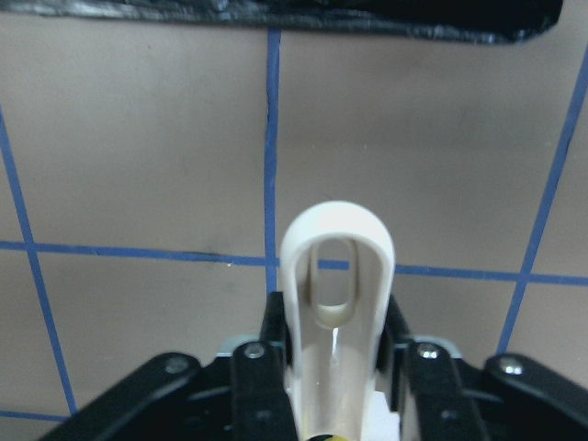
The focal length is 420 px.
> If you measured from the camera, would the spot at pixel (231, 107) or the spot at pixel (548, 313) be closer?
spot at pixel (231, 107)
> what is distance of the spot at pixel (130, 200) to the camera
I need it in cm. Roughly is fine. Digits only.
41
> Now find how far the spot at pixel (212, 125) is from the spot at pixel (319, 95). I need it in cm. Roughly is fine. Digits only.
10
> Who's farther from the camera here, the spot at pixel (33, 197) or the spot at pixel (319, 95)?
spot at pixel (33, 197)
